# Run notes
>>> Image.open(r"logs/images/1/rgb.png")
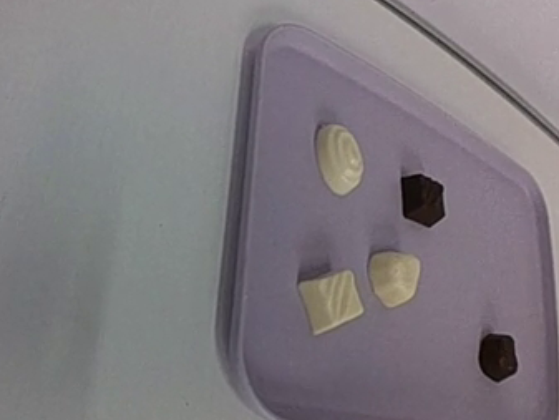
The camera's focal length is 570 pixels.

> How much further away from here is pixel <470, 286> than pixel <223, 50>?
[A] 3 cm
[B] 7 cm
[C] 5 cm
B
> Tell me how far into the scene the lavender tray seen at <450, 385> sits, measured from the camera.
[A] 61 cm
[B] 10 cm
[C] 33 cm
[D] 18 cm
C
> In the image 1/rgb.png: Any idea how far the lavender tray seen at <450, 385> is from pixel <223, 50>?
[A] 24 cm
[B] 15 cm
A
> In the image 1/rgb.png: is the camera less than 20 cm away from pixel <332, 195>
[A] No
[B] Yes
A
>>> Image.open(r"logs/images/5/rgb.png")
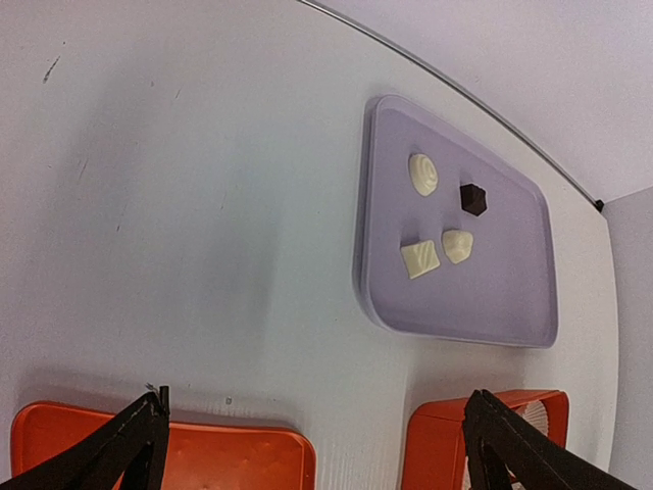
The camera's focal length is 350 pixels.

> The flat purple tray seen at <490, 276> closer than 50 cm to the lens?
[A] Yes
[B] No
A
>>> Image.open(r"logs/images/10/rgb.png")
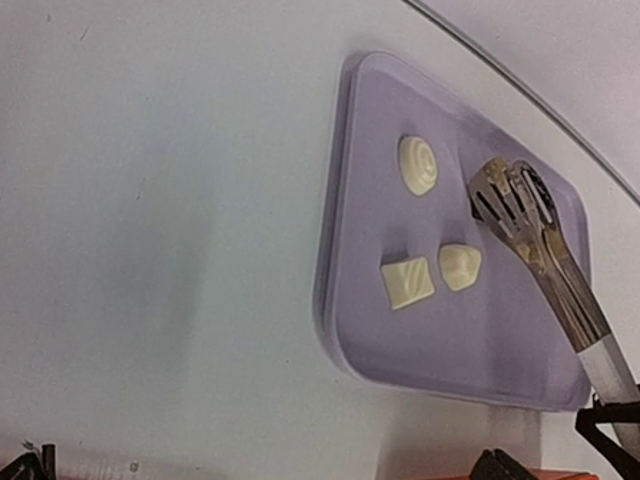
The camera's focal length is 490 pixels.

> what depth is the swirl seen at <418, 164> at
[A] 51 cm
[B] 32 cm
B
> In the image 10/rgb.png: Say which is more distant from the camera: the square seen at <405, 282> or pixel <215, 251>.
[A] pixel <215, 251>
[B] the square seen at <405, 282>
B
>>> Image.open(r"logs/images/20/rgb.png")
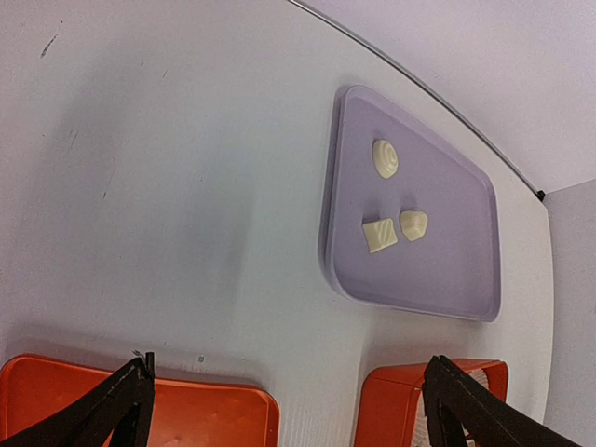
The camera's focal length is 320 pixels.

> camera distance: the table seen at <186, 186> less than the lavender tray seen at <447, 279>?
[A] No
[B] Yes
B
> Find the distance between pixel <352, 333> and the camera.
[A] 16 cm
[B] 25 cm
B
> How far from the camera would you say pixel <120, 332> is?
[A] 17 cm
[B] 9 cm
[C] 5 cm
A
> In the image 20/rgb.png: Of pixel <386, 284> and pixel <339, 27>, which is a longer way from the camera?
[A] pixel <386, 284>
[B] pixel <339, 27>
B
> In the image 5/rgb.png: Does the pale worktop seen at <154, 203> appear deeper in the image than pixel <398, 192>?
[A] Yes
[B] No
B
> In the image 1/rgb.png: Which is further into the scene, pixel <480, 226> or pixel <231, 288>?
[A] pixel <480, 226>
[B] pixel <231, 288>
A
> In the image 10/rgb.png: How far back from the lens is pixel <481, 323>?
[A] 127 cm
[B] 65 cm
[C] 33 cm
C
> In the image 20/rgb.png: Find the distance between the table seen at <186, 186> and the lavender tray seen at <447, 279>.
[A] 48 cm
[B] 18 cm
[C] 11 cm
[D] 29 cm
D
